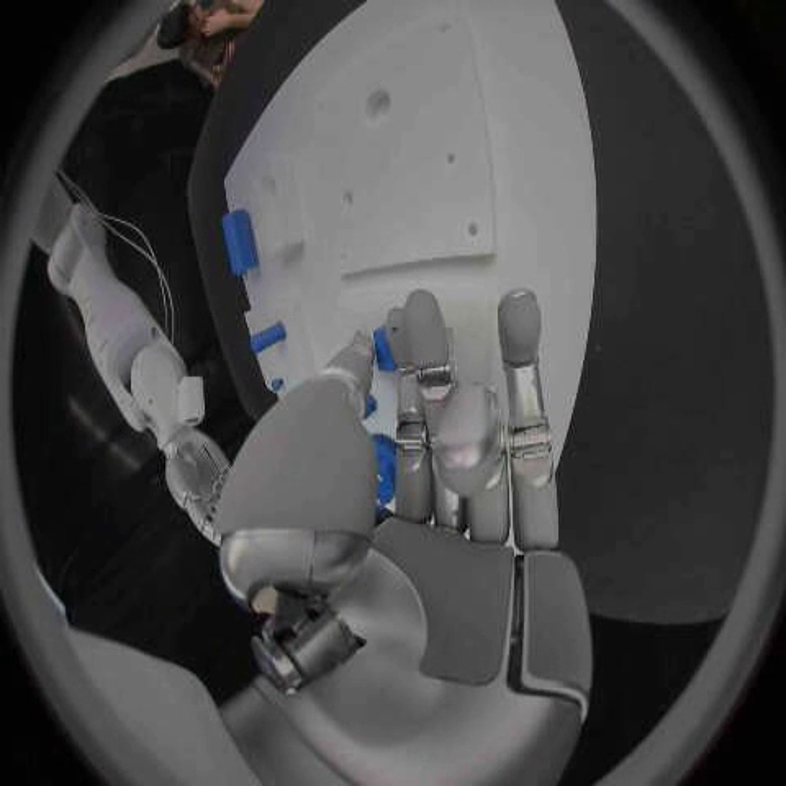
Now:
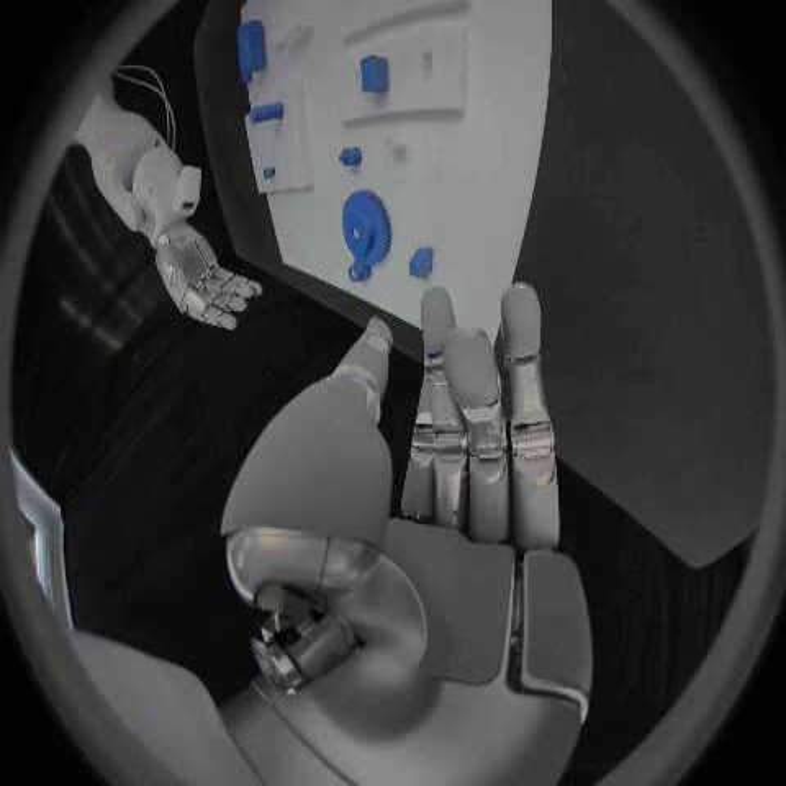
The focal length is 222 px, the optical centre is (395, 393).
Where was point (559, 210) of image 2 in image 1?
[584, 473]
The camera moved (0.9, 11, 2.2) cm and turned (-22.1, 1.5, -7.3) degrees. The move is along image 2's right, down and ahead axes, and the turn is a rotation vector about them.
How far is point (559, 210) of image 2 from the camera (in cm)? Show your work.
Match in image 1: (584, 473)
Lens distortion: too large to triangulate
Depth ≈ 10.3 cm
